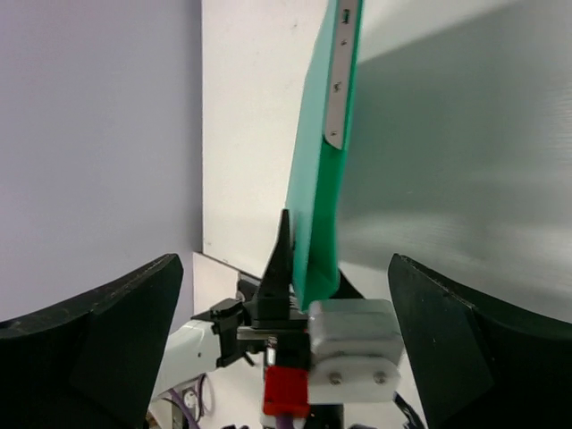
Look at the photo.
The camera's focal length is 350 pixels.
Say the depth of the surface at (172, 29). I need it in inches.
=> 28.3 inches
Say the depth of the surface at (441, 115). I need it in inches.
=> 14.6 inches
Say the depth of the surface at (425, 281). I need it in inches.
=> 4.3 inches
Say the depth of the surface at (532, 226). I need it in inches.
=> 12.4 inches
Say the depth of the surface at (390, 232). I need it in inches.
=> 16.8 inches
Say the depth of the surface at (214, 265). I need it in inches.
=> 29.7 inches
